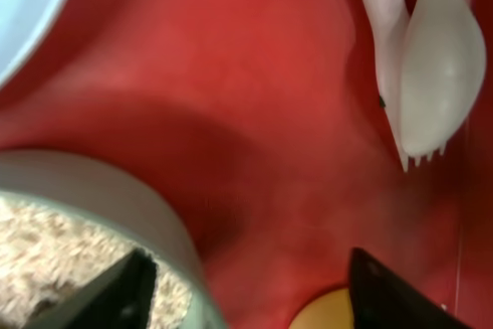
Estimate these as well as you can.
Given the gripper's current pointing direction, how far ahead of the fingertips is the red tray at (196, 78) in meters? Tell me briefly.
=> Approx. 0.030 m.
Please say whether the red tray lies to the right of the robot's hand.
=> No.
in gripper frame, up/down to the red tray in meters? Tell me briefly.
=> 0.047 m up relative to the gripper axis.
